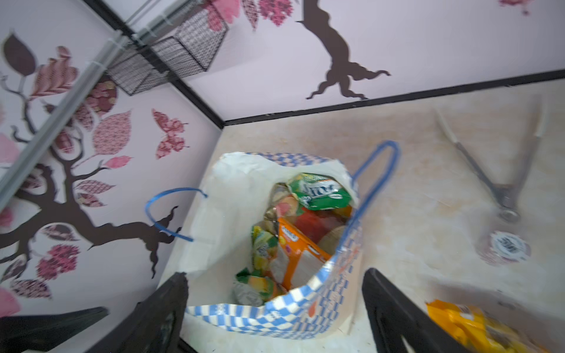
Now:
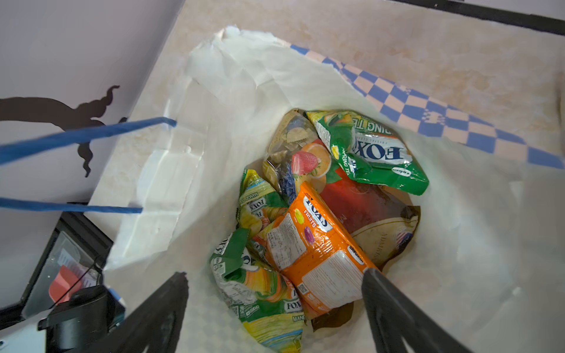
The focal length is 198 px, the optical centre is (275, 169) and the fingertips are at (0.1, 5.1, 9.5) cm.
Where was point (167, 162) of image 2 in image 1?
[205, 215]
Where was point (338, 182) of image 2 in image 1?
[303, 214]
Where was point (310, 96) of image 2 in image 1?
[279, 172]
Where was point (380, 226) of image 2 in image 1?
[334, 232]
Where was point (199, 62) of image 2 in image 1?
[215, 170]
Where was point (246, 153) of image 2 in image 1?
[251, 216]
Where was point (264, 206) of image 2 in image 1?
[267, 248]
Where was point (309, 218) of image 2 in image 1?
[286, 237]
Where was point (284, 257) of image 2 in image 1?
[281, 275]
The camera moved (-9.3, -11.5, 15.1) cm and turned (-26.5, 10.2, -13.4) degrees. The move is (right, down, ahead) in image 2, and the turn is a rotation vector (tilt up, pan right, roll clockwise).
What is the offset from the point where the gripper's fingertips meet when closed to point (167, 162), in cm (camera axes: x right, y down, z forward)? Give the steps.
Same point in image 1: (205, 215)
Lens distortion: small, but non-square pixels can throw off triangulation
Estimated depth ~ 16.8 cm
Right of the camera = (x - centre x) * depth / focal length = (167 - 275) * 16.8 / 198 = -9.2 cm
Down from the camera = (y - centre y) * depth / focal length = (162 - 169) * 16.8 / 198 = -0.6 cm
Offset = (right, down, depth) - fingertips = (-9.2, -0.6, 16.8) - (0.1, 5.1, 9.5) = (-9.3, -5.7, 7.3) cm
Between the fingers? no
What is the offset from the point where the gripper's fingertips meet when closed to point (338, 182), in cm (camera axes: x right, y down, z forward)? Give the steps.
Same point in image 1: (303, 214)
Lens distortion: small
With the camera's turn undone = (303, 214) rotated by (26.5, -10.2, 13.4) degrees = (267, 122)
Disparity in x = 267 - 338 = -71 px
Pixels from centre = 267 - 275 = -8 px
Depth = (focal length * move right - pixels from centre * move ahead) / disparity = (198 * (-9.3) - (-8) * 15.1) / (-71) = (-1841.4 - (-120.8)) / (-71) = -1720.6 / (-71) = 24.2 cm
Right of the camera ~ 7.7 cm
Down from the camera ~ 1.4 cm
Offset = (right, down, depth) - fingertips = (7.7, 1.4, 24.2) - (0.1, 5.1, 9.5) = (7.6, -3.7, 14.7) cm
Between the fingers? no
